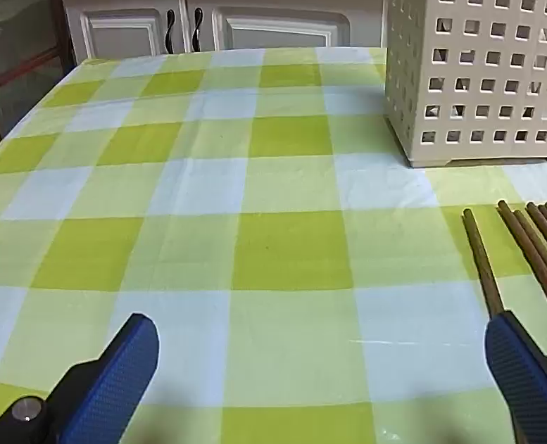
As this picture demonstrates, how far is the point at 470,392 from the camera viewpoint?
0.149m

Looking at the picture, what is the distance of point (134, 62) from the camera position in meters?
0.461

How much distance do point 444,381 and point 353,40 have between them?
1.976ft

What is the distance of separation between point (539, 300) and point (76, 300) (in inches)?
8.91

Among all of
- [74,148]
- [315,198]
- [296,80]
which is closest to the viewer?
[315,198]

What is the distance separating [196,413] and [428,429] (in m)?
0.087

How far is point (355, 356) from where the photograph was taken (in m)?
0.169

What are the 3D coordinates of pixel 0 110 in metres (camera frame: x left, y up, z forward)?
(0.732, 0.281, 0.960)

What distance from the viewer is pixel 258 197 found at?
254 mm

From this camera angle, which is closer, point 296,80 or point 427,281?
point 427,281

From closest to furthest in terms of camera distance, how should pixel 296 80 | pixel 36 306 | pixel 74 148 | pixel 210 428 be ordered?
pixel 210 428 → pixel 36 306 → pixel 74 148 → pixel 296 80

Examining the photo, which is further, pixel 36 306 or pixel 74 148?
pixel 74 148

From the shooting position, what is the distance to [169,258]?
22.0 cm

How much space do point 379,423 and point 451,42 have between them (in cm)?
19.3

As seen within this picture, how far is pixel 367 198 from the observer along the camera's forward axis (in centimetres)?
24.6

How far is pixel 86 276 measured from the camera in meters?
0.213

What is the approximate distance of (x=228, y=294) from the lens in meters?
0.200

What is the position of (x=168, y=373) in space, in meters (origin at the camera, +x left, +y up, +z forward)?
(0.044, -0.062, 0.169)

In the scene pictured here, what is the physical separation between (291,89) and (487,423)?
30.9 centimetres

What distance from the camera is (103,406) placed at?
0.088 m

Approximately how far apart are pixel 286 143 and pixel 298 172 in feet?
0.121

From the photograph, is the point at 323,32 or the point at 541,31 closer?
the point at 541,31

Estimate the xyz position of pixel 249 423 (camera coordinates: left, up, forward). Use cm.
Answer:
(1.0, -7.5, 15.0)
